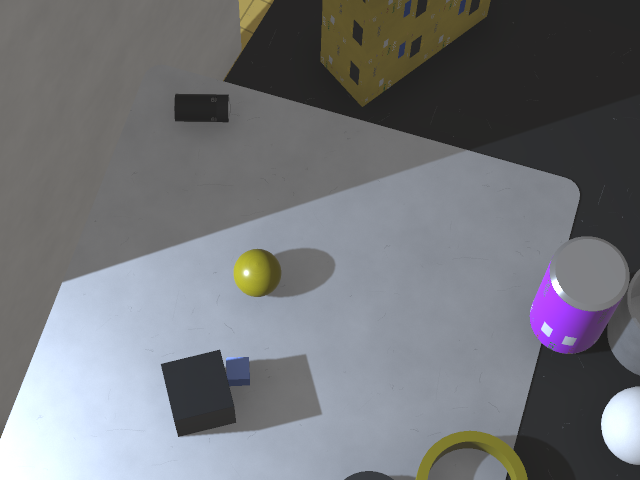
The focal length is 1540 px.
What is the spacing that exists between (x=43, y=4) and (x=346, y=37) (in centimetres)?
35.8

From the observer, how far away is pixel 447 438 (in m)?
1.309

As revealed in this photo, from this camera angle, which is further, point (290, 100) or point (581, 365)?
point (290, 100)

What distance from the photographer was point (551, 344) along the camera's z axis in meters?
1.350

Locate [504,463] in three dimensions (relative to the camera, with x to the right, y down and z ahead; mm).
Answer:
(158, 192, 1318)

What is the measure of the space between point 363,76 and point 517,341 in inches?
10.90

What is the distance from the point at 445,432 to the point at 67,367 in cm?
33.6

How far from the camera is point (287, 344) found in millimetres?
1363

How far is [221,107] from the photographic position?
4.665ft

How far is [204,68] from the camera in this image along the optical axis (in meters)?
2.179

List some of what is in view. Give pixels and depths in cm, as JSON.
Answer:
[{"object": "battery", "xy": [201, 108], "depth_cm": 142.2}, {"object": "ball", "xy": [257, 272], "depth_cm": 134.3}]

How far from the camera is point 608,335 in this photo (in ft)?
4.488

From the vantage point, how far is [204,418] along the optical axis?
1.297 m

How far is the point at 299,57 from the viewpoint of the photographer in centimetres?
147.2

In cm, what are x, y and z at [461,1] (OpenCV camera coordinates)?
(13.0, -21.9, 141.4)

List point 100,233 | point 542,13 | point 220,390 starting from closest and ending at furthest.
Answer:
point 220,390
point 100,233
point 542,13

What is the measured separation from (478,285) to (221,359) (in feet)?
0.817

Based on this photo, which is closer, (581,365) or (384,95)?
(581,365)
